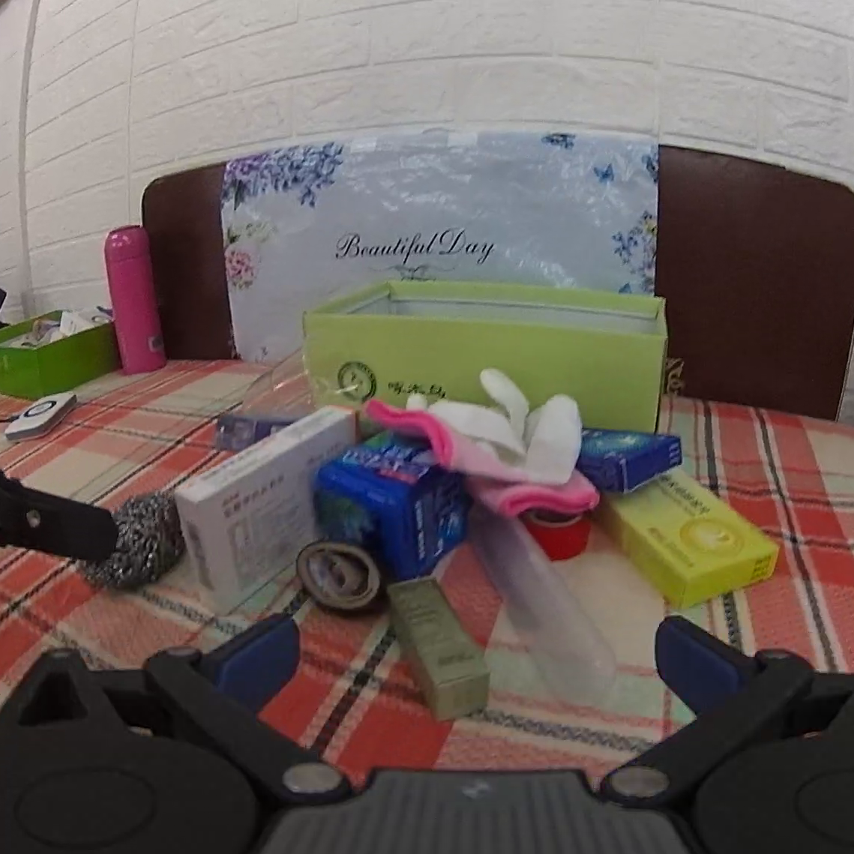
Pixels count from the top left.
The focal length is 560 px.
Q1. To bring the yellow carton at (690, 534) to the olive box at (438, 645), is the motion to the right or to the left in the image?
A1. Left

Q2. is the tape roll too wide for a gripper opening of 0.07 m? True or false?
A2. False

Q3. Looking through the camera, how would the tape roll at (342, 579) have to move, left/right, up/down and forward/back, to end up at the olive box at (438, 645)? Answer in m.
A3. 0.047 m to the right, 0.017 m down, 0.045 m back

